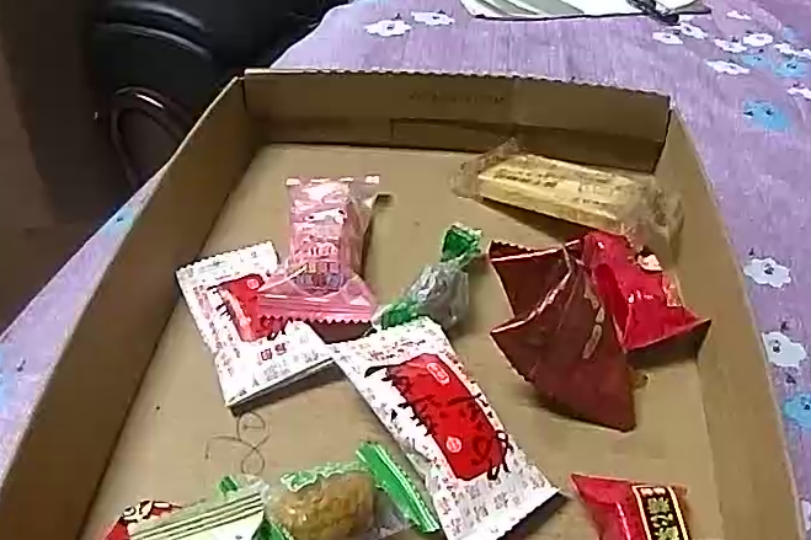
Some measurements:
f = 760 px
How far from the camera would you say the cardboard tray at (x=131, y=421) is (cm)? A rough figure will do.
24 centimetres

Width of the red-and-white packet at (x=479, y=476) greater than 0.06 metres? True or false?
false

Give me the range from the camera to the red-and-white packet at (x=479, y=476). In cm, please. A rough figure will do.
21 centimetres

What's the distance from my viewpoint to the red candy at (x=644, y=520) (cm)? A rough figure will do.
19 centimetres

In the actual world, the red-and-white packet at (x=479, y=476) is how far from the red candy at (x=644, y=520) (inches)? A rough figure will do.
2 inches

